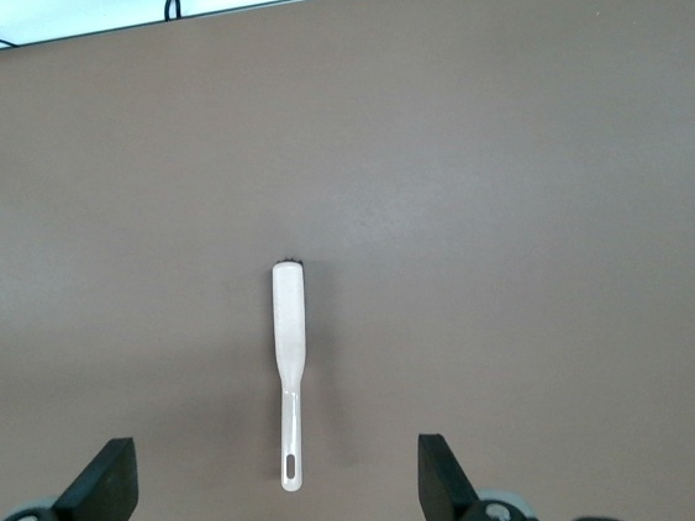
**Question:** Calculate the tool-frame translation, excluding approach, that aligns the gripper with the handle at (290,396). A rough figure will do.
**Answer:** Left by 1 cm, down by 14 cm.

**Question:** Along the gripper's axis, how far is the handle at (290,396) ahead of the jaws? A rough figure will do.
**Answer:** Approx. 40 cm.

